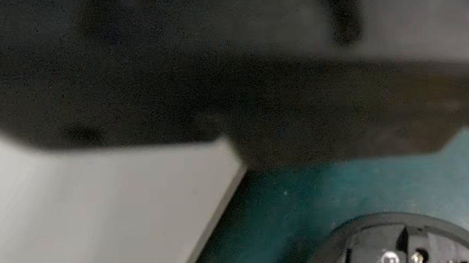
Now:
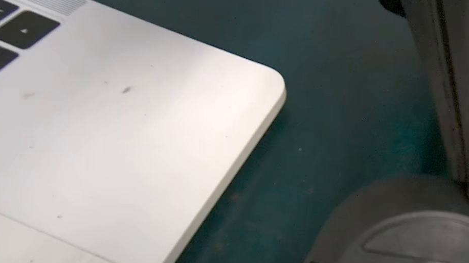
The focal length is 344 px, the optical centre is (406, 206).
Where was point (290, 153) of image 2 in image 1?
[277, 204]
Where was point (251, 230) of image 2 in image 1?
out of view
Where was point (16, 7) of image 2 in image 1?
out of view
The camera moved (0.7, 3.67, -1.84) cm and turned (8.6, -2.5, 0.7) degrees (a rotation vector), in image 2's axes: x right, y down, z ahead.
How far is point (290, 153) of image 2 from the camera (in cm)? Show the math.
In image 1: (277, 204)
Lens distortion: small
Without the rotation = (277, 204) rotated by (-8.6, 2.5, -0.7) degrees = (293, 257)
Shift in y = 257 - 153 = 104 px
Pixels from centre = 257 - 206 = 51 px
Depth = (focal length × move down - pixels from centre × move ahead) / shift = (344 × 3.67 - 51 × (-1.84)) / 104 = (1262.48 - (-93.84)) / 104 = 1356.32 / 104 = 13.0 cm
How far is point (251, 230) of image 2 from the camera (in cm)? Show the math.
In image 1: out of view, so can't triangulate
Estimated depth ≈ 11.7 cm
